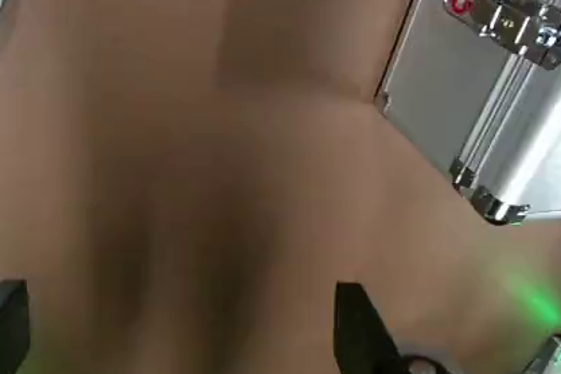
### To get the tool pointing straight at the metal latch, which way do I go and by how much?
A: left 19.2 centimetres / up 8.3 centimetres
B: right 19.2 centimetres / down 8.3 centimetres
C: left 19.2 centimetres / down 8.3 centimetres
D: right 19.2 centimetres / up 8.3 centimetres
D

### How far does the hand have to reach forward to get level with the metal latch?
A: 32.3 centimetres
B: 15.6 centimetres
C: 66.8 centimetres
B

